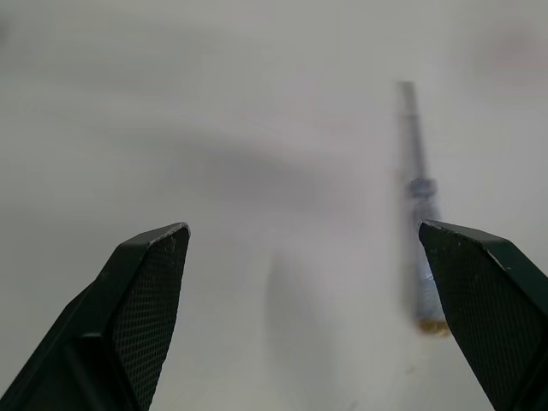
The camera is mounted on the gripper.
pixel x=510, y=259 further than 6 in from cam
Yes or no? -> no
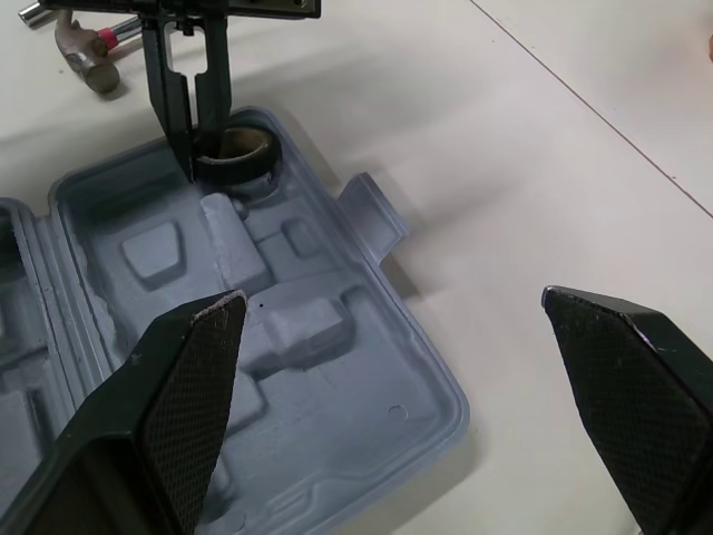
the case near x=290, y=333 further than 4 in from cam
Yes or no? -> yes
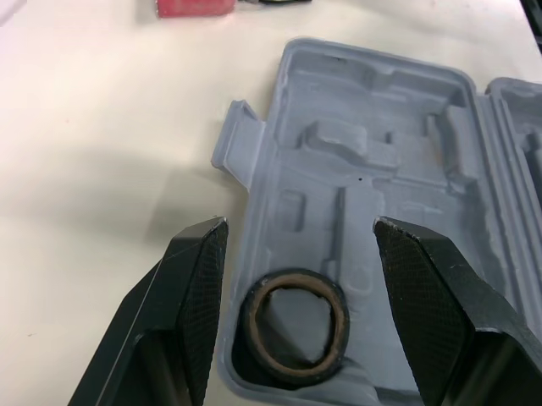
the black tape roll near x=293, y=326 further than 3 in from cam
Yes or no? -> yes
